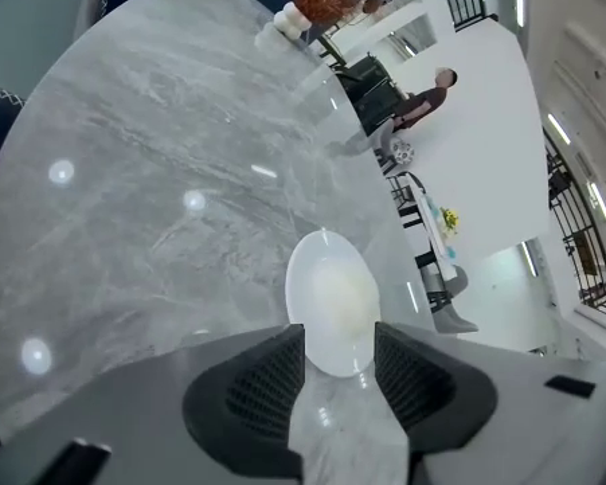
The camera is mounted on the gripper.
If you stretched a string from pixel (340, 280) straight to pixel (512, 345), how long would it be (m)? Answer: 5.602m.
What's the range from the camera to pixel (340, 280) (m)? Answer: 0.232m.
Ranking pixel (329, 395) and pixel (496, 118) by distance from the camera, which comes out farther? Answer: Pixel (496, 118).
